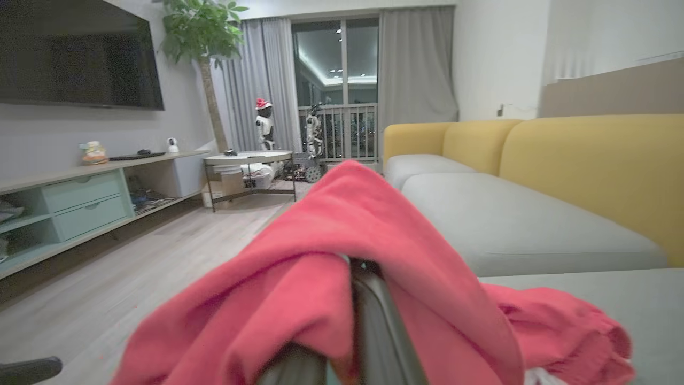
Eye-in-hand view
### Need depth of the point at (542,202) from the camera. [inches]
39.1 inches

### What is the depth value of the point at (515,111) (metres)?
2.049 metres

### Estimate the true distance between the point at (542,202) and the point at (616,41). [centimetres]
132.4 centimetres

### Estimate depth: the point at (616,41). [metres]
1.463 metres

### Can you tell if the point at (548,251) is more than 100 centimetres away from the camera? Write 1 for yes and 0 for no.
0

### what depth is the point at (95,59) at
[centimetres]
168.4 centimetres

